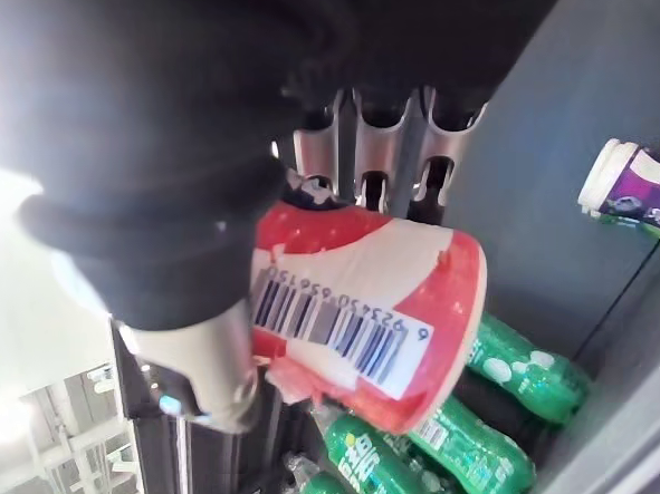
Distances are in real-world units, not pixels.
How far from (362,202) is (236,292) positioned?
8.9 centimetres

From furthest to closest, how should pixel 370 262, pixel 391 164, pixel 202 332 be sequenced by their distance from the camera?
pixel 391 164
pixel 370 262
pixel 202 332

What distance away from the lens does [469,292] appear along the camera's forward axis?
0.088 m

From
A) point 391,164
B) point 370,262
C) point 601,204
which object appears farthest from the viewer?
point 601,204

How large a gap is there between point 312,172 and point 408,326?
77 millimetres

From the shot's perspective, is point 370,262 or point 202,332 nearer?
point 202,332

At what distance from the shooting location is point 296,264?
0.098 meters

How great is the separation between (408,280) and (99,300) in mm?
71

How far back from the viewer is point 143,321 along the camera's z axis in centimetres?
6.3

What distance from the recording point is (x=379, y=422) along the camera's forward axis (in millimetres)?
88

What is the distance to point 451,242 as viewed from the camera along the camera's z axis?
0.314ft

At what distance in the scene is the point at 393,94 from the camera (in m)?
0.086

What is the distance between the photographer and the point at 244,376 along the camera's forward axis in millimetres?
81

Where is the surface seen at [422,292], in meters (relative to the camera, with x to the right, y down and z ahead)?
(0.024, 0.012, 0.090)

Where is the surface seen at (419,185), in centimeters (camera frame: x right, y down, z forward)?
(3.4, -2.3, 13.1)

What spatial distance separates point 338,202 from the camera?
107mm

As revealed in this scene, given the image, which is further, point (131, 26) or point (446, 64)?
point (446, 64)

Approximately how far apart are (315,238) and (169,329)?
0.160ft

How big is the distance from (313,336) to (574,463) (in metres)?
0.163

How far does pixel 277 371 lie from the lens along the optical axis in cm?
9.4

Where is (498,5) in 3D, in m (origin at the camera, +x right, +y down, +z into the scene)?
(0.029, -0.042, 0.060)

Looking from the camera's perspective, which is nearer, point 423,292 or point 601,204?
point 423,292

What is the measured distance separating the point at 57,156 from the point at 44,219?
1.1 cm
